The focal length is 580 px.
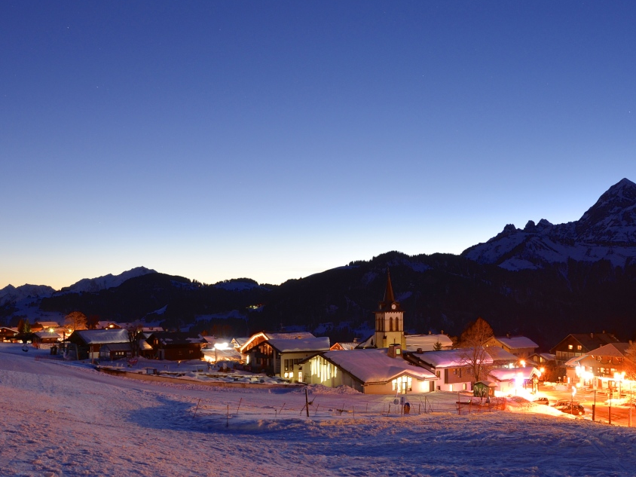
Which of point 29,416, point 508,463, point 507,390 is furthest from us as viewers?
point 507,390

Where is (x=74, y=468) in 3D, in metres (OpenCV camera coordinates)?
(-5.65, 5.46, 13.85)

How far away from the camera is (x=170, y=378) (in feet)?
194

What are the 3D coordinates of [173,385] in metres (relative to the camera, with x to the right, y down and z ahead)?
(-12.53, 13.18, 51.70)

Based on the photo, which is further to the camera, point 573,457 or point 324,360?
point 324,360

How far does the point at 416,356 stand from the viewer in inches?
2902

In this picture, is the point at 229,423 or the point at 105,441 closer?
the point at 105,441

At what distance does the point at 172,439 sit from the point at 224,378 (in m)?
46.0

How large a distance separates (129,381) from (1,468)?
4090 centimetres

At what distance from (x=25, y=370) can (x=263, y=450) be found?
120 ft

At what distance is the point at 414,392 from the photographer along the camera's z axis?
63.5m

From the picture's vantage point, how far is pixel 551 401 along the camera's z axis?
58.2m

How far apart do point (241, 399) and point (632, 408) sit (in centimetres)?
3696

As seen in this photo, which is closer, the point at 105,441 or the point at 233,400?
the point at 105,441

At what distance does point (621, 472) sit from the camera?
14219mm

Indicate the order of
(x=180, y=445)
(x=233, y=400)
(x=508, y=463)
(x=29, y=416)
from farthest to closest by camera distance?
(x=233, y=400), (x=29, y=416), (x=180, y=445), (x=508, y=463)

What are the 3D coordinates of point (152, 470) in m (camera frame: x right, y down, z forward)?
(-4.03, 5.78, 14.31)

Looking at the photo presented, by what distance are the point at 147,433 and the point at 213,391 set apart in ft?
90.7

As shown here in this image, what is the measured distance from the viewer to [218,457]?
56.1ft

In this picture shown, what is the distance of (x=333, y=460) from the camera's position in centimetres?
1726

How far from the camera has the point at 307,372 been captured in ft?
236

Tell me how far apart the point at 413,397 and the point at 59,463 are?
43570mm

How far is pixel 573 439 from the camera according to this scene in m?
18.6
